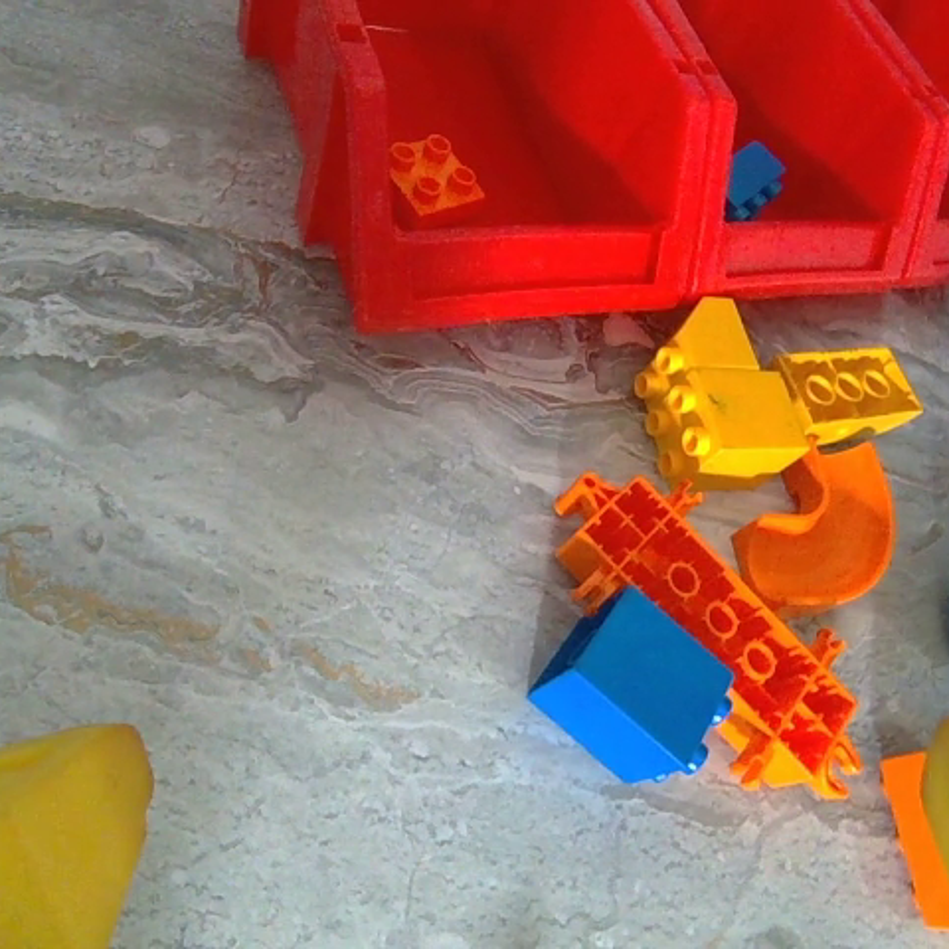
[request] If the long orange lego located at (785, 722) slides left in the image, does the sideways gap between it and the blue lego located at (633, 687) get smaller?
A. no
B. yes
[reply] B. yes
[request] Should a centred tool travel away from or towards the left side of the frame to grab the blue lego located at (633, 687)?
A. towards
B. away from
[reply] B. away from
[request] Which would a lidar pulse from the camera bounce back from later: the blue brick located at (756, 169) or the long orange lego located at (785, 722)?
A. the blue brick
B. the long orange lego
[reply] A. the blue brick
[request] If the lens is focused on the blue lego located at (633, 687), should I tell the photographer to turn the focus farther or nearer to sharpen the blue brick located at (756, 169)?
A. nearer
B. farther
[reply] B. farther
